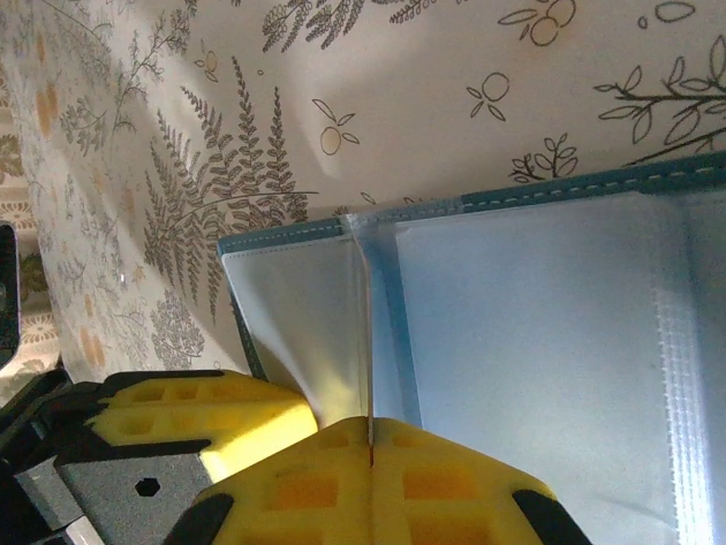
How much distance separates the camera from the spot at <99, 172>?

11.4in.

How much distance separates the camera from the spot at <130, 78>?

8.8in.

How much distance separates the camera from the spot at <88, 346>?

16.1in.

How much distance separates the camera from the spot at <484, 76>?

3.6in.

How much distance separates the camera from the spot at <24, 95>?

16.1in.

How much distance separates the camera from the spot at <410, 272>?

4.3in.

